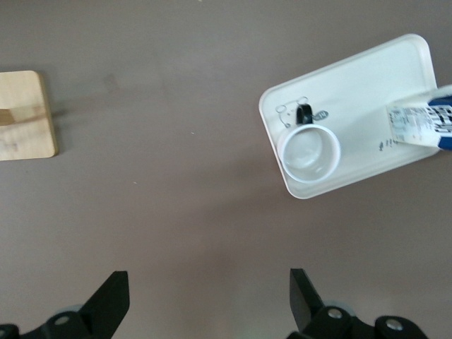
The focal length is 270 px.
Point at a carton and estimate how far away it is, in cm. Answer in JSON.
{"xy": [420, 123], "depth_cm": 43.4}
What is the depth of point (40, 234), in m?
0.58
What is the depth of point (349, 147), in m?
0.52
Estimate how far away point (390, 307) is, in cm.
59.8
